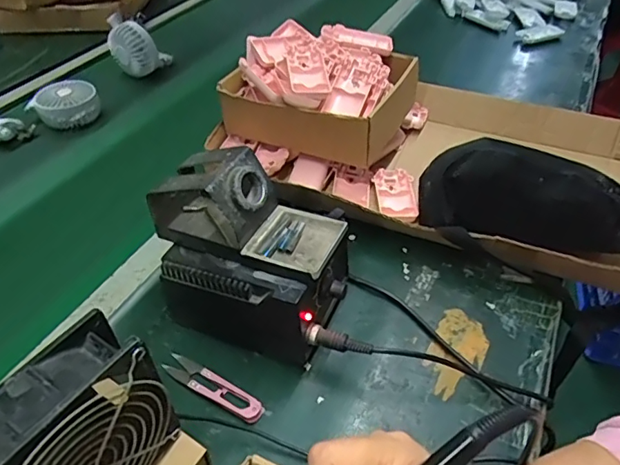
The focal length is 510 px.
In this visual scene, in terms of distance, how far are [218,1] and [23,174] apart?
0.94 metres

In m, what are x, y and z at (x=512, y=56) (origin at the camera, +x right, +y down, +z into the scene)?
(0.407, -0.355, 1.019)

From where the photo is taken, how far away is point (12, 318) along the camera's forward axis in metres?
0.76

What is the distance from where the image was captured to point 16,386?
260mm

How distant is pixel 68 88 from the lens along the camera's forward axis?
774 mm

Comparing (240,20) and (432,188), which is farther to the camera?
(240,20)

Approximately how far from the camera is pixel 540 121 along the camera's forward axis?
2.336 ft

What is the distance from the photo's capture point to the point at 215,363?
1.527 ft

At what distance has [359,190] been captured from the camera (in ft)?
2.11

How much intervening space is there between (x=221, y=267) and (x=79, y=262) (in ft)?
1.60

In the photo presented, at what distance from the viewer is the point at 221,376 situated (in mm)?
454

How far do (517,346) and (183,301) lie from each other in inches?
12.64

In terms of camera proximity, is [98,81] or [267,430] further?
[98,81]

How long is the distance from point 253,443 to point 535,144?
1.891 ft

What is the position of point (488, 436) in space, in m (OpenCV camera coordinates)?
(0.083, 0.095, 0.237)

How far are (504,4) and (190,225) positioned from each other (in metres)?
1.01

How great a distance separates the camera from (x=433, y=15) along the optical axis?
1.22 m

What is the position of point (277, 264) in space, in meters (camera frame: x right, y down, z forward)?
(-0.026, 0.026, 0.413)

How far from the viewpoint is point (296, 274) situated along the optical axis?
1.356 ft

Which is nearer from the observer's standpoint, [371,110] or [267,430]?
[267,430]

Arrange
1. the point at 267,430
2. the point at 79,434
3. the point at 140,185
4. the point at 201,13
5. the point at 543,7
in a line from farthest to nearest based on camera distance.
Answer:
the point at 201,13, the point at 543,7, the point at 140,185, the point at 267,430, the point at 79,434

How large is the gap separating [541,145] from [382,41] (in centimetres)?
27.3

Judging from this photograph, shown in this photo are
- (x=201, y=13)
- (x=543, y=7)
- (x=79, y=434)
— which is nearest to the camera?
(x=79, y=434)
